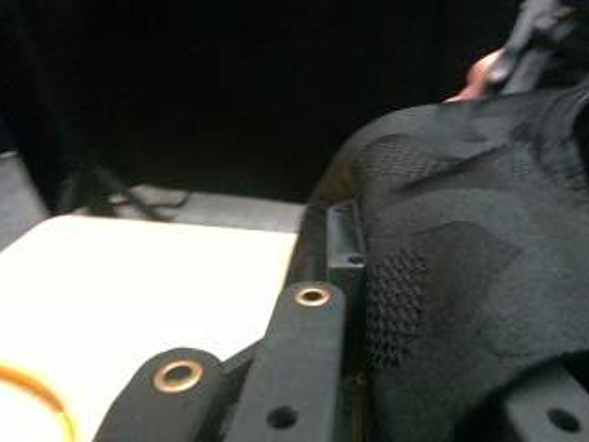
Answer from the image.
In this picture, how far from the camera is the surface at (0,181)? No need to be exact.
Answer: 2.1 meters.
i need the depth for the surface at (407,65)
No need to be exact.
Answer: 1.1 meters.
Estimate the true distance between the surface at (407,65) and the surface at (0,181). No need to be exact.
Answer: 2.1 meters.
